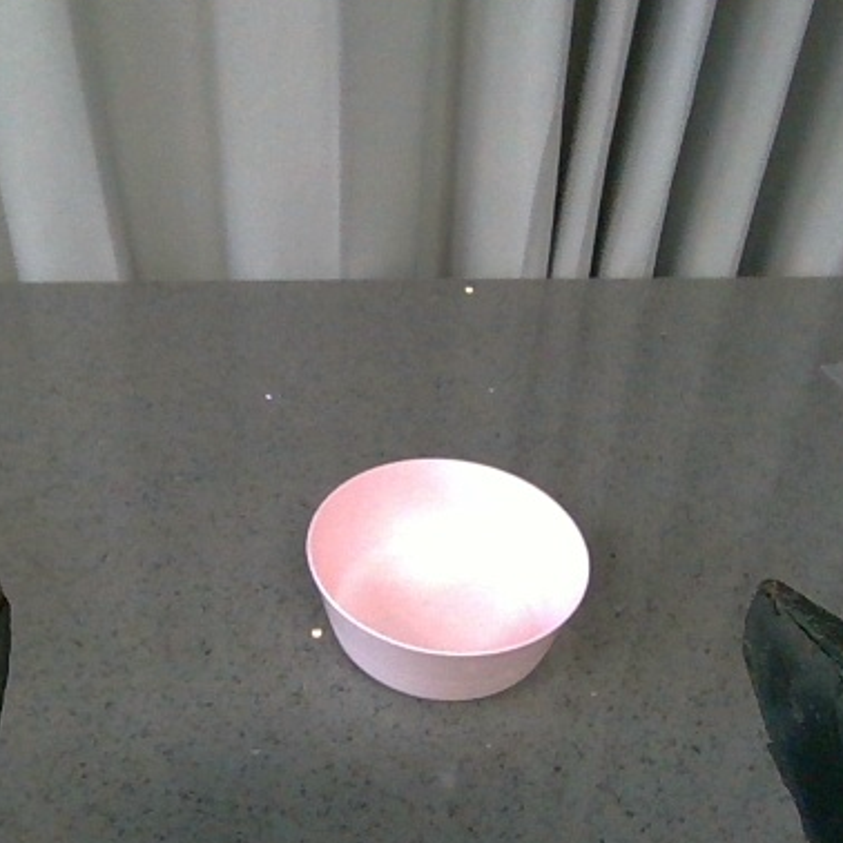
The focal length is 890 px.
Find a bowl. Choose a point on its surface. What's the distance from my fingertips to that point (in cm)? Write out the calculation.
Where the fingertips would meet: at (374, 605), depth ~ 10.0 cm
Bowl: at (449, 567), depth ~ 43.6 cm
Ahead = object depth - fingertip depth = 43.6 - 10.0 = 33.6 cm
Right of the fingertips ~ 6.3 cm
Down from the fingertips ~ 5.7 cm
Distance = sqrt(ahead**2 + right**2 + down**2) = sqrt(33.6**2 + 6.3**2 + 5.7**2) = 34.7 cm
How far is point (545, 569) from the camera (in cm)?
41.0
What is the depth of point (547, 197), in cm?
65.5
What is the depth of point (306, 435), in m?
0.533
